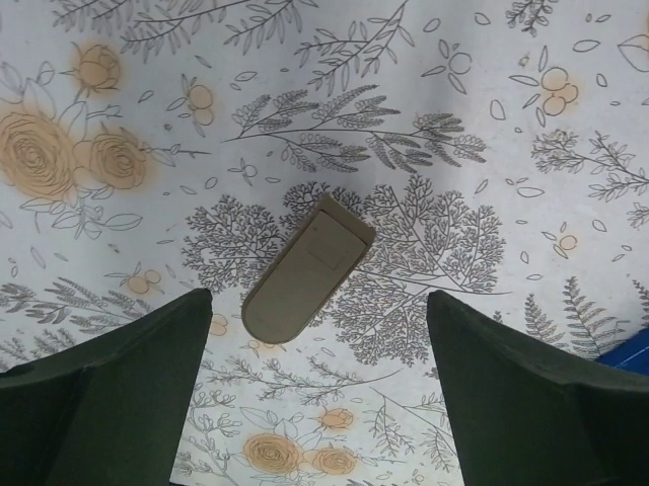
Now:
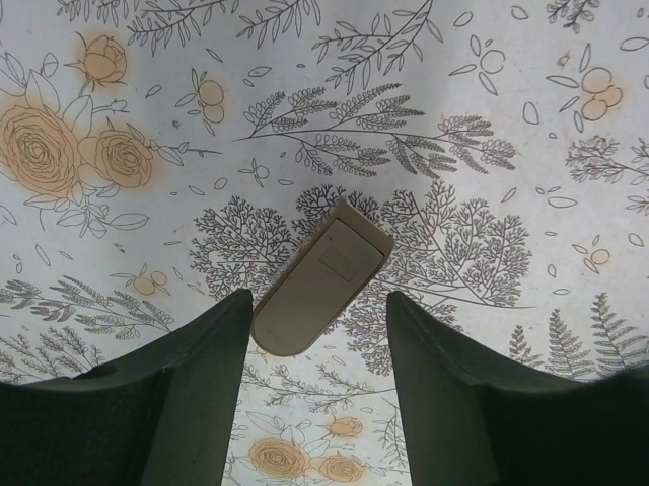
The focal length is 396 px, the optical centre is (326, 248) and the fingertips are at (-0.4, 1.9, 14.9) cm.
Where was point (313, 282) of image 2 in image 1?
[300, 271]
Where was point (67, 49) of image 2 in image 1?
[63, 58]
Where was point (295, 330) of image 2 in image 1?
[284, 318]
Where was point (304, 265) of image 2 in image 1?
[291, 257]
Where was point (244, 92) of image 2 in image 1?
[232, 96]
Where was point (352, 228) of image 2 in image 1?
[335, 219]
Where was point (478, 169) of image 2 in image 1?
[451, 163]
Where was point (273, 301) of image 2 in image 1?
[262, 292]
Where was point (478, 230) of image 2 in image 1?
[454, 220]
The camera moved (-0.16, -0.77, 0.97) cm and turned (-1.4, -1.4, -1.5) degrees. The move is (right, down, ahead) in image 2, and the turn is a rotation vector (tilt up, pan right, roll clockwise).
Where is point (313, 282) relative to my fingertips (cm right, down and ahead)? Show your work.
In image 1: (300, 271)
Lens distortion: small
Corrected for the turn = (300, 271) rotated by (1.4, 1.4, 1.5) degrees = (309, 261)
Shift in y = 261 - 282 = -21 px
Pixels from centre = 261 - 248 = 13 px
Depth = (focal length * move down - pixels from centre * move ahead) / shift = (396 * (-0.77) - 13 * 0.97) / (-21) = (-304.92 - 12.61) / (-21) = -317.53 / (-21) = 15.1 cm
Right of the camera = (x - centre x) * depth / focal length = (313 - 326) * 15.1 / 396 = -0.5 cm
Down from the camera = (y - centre y) * depth / focal length = (282 - 248) * 15.1 / 396 = 1.3 cm
From the fingertips = (right, down, depth) - fingertips = (-0.5, 1.3, 15.1) - (-0.4, 1.9, 14.9) = (-0.1, -0.6, 0.2) cm
Between the fingers? maybe
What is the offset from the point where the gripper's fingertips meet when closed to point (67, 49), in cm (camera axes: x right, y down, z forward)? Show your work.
In image 1: (63, 58)
Lens distortion: small
Corrected for the turn = (63, 58) rotated by (1.4, 1.4, 1.5) degrees = (79, 42)
Shift in x = 79 - 67 = 12 px
Pixels from centre = 79 - 326 = -247 px
Depth = (focal length * move right - pixels from centre * move ahead) / shift = (396 * (-0.16) - (-247) * 0.97) / 12 = (-63.36 - (-239.59)) / 12 = 176.23 / 12 = 14.7 cm
Right of the camera ~ -9.8 cm
Down from the camera ~ -7.5 cm
From the fingertips = (right, down, depth) - fingertips = (-9.8, -7.5, 14.7) - (-0.4, 1.9, 14.9) = (-9.4, -9.4, -0.2) cm
Between the fingers? no
